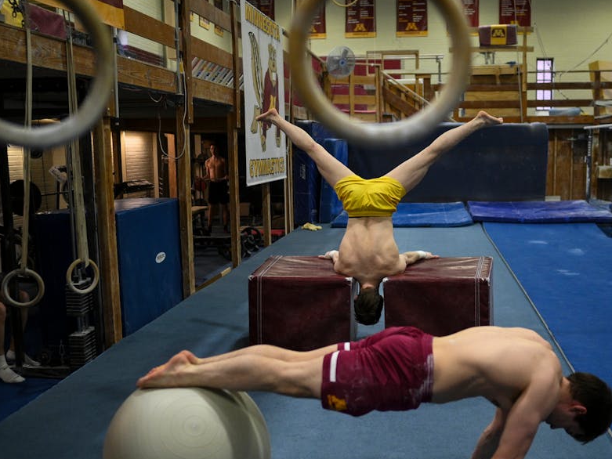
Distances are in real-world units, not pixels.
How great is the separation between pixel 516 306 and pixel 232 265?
363cm

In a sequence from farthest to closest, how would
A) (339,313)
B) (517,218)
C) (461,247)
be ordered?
(517,218), (461,247), (339,313)

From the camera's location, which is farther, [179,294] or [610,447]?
[179,294]

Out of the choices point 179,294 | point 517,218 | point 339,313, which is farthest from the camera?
point 517,218

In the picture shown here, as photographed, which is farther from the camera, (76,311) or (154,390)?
(76,311)

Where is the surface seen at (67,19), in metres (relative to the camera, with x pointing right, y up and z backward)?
(-1.48, 1.31, -4.54)

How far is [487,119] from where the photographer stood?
3.84m

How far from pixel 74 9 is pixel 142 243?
14.8 ft

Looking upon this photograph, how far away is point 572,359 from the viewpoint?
4355 millimetres

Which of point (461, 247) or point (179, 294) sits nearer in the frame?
point (179, 294)

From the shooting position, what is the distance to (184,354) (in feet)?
8.09

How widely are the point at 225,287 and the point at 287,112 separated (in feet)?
13.1

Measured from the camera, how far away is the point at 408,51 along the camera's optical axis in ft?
52.1

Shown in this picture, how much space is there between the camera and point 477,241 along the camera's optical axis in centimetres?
845

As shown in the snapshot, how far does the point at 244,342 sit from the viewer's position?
16.3 feet

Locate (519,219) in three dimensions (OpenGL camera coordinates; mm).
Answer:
(3159, 145, -9917)

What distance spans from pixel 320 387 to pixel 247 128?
5.25m

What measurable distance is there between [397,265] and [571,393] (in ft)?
7.21

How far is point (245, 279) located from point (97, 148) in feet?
8.32

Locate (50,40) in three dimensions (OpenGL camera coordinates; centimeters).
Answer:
(-150, 112, -430)

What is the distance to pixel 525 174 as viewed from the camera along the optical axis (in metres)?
11.7

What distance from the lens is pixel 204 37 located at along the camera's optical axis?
16515 mm

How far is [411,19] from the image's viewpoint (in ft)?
58.4
